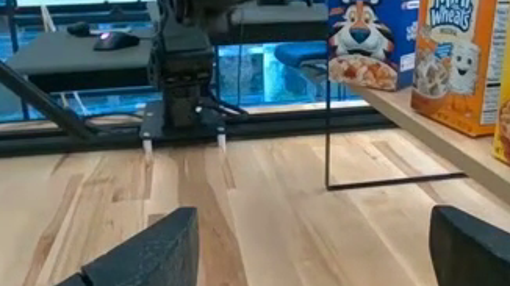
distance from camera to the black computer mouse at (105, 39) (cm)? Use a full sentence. The camera sees the black computer mouse at (105, 39) at a depth of 124.7 cm.
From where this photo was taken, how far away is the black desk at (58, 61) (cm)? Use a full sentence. From the lens, the black desk at (58, 61) is about 110.6 cm away.
